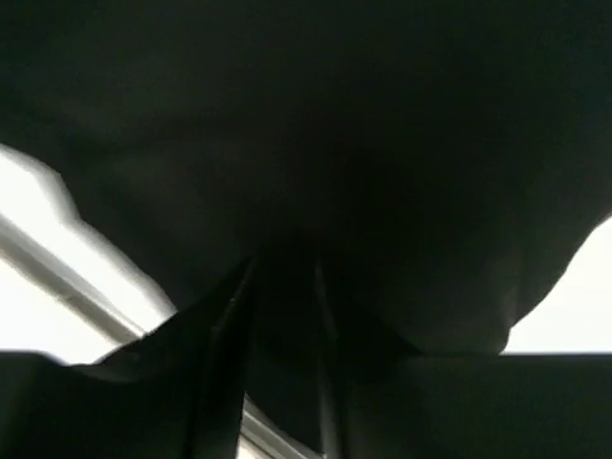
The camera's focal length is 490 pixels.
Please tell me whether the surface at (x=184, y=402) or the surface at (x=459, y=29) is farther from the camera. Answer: surface at (x=459, y=29)
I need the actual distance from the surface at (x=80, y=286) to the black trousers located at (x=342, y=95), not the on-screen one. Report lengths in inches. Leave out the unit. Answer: 8.4
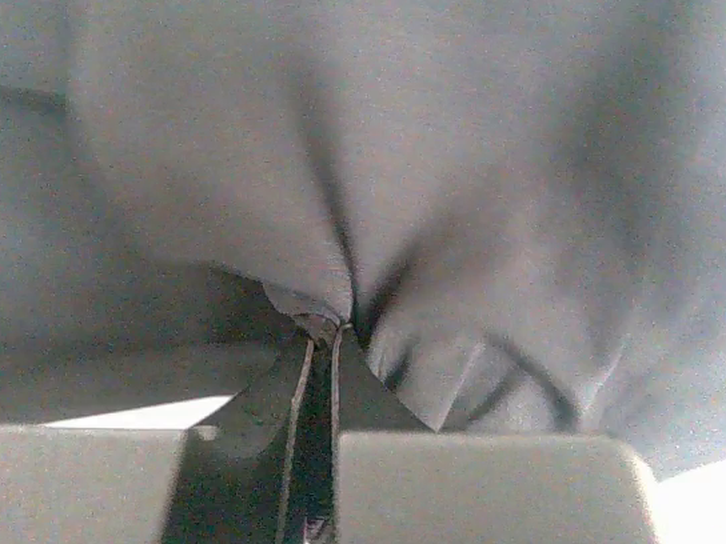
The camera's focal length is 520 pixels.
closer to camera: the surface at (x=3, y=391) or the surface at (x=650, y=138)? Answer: surface at (x=3, y=391)
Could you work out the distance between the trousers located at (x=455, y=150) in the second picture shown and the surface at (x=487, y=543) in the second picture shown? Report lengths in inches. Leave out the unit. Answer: 5.4
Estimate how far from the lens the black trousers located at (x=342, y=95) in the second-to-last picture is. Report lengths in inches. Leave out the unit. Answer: 6.7
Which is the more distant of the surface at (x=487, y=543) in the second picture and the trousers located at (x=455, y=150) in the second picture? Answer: trousers located at (x=455, y=150) in the second picture
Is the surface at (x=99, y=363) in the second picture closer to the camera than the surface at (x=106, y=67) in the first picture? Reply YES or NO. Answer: YES
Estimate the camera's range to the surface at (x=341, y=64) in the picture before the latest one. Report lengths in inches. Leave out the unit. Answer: 6.5
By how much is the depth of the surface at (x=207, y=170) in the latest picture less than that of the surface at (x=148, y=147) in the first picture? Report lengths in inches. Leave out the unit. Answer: 2.5
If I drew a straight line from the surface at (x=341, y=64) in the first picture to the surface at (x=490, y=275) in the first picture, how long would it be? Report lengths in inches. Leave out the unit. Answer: 3.7
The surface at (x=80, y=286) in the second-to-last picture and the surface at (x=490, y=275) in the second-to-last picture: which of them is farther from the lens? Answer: surface at (x=80, y=286) in the second-to-last picture
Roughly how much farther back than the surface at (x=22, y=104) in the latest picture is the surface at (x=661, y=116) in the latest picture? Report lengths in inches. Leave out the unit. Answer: 1.7
